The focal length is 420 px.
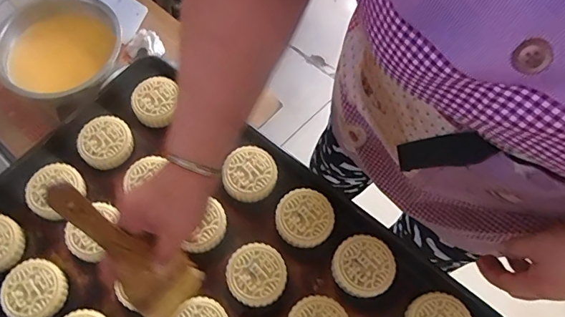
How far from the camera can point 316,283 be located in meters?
0.514

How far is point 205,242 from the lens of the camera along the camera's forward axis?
0.497 meters

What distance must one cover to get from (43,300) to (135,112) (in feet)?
0.889

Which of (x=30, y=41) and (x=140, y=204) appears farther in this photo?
(x=30, y=41)

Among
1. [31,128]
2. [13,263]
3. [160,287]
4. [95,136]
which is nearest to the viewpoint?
[160,287]

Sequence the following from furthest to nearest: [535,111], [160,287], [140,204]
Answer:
[160,287]
[140,204]
[535,111]

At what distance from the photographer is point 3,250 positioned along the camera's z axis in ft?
1.557

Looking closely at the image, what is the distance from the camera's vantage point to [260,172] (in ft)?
1.794

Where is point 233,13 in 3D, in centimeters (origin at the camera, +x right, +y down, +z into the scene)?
(-4.2, -11.7, 34.7)

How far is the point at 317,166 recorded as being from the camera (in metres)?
0.963

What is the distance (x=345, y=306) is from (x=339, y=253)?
0.207 ft

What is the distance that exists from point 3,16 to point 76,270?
1585mm

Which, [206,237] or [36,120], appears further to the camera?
[36,120]

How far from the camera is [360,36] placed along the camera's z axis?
539 millimetres

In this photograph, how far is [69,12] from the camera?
795 millimetres

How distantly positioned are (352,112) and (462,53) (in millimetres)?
356

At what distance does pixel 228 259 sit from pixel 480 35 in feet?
1.213

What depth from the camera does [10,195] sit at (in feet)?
1.677

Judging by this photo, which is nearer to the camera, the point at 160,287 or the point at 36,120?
the point at 160,287

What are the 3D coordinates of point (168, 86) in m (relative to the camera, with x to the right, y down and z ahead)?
(-0.165, -0.102, 0.591)

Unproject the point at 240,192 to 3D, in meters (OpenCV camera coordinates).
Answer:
(-0.056, 0.044, 0.534)

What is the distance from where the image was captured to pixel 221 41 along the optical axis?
355 mm

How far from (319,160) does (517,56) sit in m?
0.743
